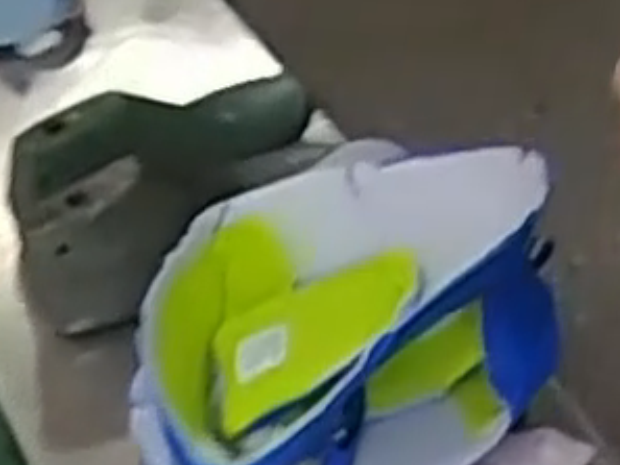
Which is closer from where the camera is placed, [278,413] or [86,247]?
[278,413]

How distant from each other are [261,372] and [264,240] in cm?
7.9

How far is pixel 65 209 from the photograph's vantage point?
71.8 centimetres

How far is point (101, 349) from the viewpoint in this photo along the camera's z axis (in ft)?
2.512

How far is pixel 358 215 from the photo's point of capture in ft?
2.204

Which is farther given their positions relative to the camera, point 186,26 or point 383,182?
point 186,26

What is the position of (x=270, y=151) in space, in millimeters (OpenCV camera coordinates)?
(-22, -45, 790)

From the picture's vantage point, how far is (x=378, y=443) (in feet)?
2.147

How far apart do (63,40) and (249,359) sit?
0.364m

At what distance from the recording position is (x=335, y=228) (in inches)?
26.59

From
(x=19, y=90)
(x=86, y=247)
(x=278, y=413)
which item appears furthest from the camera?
(x=19, y=90)

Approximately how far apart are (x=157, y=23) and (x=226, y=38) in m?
0.046

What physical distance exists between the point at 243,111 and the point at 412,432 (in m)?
0.231

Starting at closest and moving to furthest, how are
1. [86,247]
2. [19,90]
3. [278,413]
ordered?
[278,413], [86,247], [19,90]

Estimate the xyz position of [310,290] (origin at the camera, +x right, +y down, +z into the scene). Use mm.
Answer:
(0, 27, 673)

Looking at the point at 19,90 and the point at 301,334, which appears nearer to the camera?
the point at 301,334

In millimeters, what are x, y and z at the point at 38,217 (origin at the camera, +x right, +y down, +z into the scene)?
(-135, -7, 722)

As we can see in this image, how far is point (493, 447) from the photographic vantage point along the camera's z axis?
0.645m

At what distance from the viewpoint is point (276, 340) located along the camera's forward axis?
651mm

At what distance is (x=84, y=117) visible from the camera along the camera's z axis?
745 mm

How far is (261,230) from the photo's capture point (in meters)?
0.694

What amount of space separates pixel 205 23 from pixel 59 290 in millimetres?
276

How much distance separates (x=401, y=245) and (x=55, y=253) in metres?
0.176
